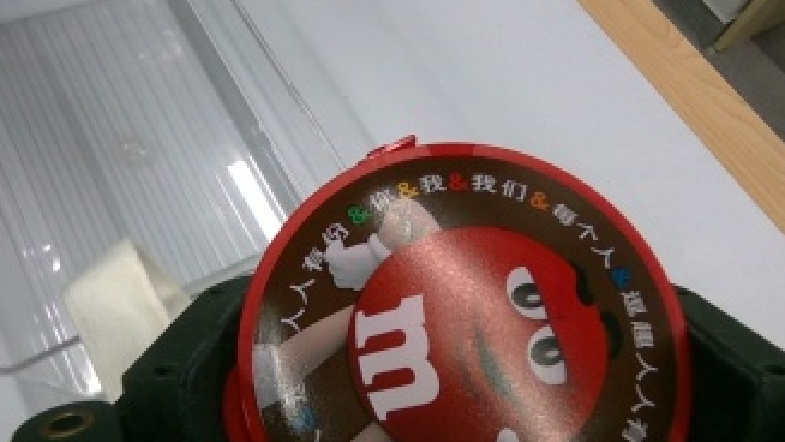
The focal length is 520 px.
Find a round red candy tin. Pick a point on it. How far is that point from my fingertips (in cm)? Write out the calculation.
Where the fingertips would meet: pixel (438, 313), depth ≈ 11.2 cm
Round red candy tin: pixel (464, 385), depth ≈ 7.8 cm
Ahead = object depth − fingertip depth = 7.8 − 11.2 = -3.4 cm
Right of the fingertips ≈ 0.1 cm
Down from the fingertips ≈ 0.8 cm
Total distance = √(ahead² + right² + down²) = √((-3.4)² + 0.1² + 0.8²) = 3.5 cm
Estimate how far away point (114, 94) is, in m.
0.317
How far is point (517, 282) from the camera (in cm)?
8.1
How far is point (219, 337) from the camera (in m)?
0.078
